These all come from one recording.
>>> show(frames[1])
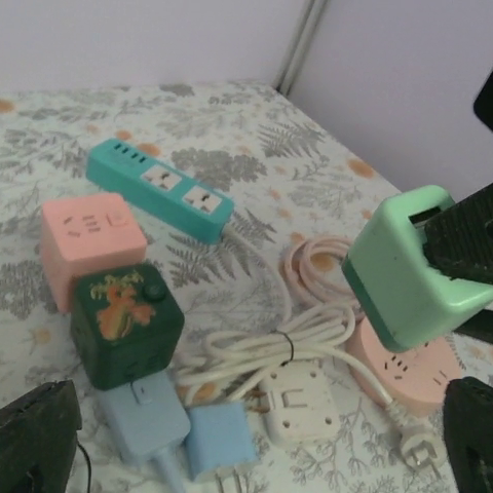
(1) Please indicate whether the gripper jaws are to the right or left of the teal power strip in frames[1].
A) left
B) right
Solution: B)
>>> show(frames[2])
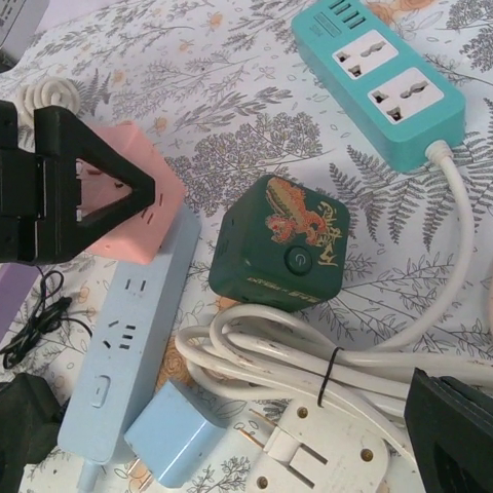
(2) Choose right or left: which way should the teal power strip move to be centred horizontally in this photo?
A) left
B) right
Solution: A)
